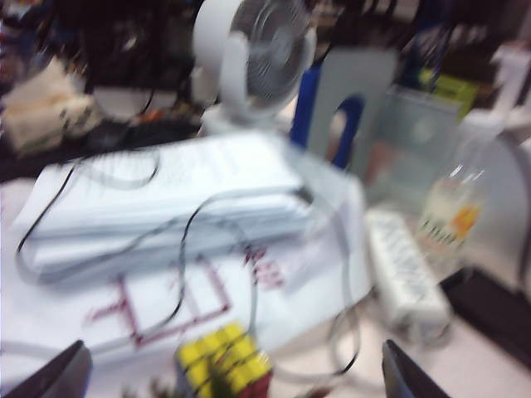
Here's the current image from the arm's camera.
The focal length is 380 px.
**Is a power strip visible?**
Yes.

